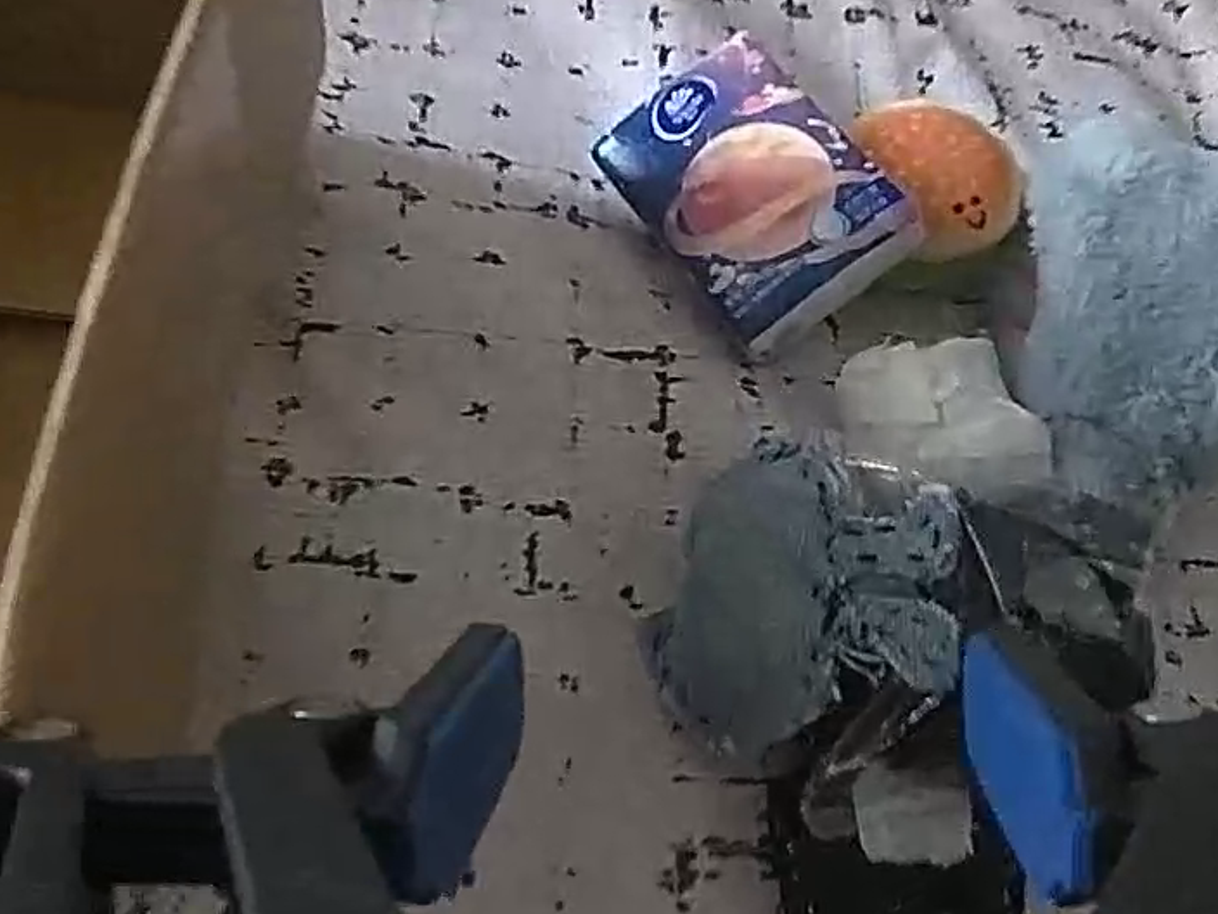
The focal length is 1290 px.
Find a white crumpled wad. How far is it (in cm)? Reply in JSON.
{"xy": [942, 402], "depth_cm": 27.5}
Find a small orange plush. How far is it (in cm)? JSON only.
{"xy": [950, 186], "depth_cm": 32.2}
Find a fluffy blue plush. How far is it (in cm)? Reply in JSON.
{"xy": [1166, 315], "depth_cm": 27.2}
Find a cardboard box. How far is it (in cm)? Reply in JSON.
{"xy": [146, 298], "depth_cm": 17.6}
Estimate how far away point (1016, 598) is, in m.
0.232
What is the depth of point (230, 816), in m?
0.080
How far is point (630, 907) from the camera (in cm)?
22.7
